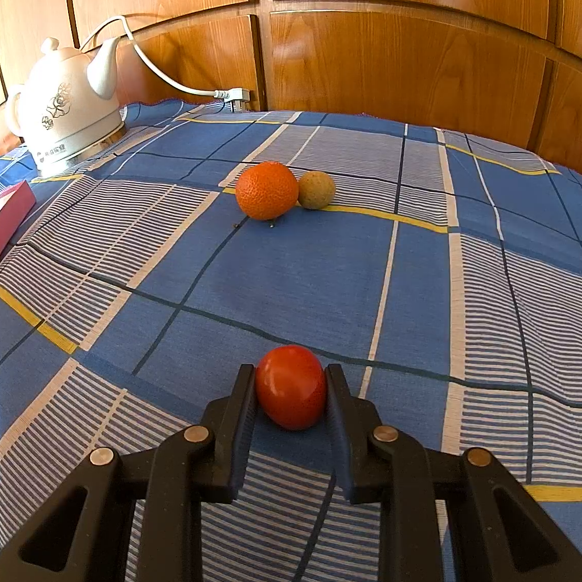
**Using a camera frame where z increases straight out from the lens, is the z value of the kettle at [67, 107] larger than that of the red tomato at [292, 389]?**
yes

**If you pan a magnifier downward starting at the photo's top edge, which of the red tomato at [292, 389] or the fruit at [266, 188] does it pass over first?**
the fruit

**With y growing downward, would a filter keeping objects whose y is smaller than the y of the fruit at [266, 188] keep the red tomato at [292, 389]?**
no

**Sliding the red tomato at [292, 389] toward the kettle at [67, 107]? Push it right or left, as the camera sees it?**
left

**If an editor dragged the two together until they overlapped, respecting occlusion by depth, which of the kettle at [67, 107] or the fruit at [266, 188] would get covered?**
the kettle

